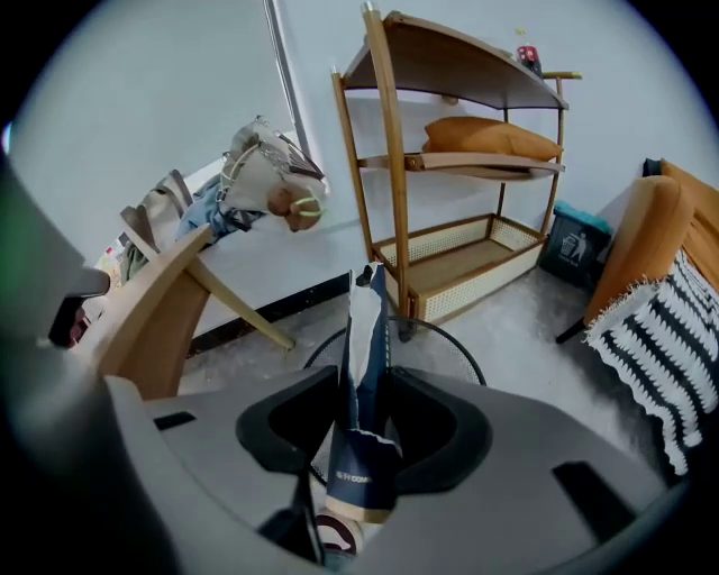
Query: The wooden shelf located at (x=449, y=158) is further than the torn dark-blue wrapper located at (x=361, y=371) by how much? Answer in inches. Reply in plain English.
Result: Something like 4.2 inches.
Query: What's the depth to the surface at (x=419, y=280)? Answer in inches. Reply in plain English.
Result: Somewhere near 24.3 inches.
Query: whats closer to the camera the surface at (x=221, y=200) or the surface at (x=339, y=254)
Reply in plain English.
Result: The surface at (x=221, y=200).
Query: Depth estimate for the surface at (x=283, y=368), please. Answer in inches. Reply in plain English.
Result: Roughly 19.4 inches from the viewpoint.
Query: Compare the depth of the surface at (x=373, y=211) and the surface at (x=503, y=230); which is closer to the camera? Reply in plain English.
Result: That's the surface at (x=373, y=211).
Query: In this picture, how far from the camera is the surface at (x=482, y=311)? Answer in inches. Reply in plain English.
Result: I'd estimate 19.7 inches.
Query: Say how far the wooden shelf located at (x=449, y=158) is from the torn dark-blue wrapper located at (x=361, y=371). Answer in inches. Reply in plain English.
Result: roughly 11.3 inches
